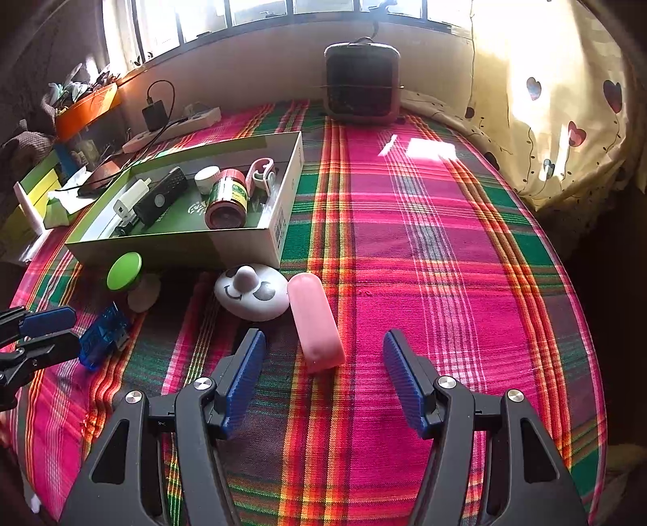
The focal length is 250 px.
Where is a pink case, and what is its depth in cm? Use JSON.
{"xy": [316, 322], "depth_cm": 11.1}
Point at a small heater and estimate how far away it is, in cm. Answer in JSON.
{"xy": [362, 85], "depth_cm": 27.7}
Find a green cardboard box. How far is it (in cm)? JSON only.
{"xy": [243, 239], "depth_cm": 13.8}
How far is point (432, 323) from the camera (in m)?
0.129
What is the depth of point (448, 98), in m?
0.393
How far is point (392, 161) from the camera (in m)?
0.245
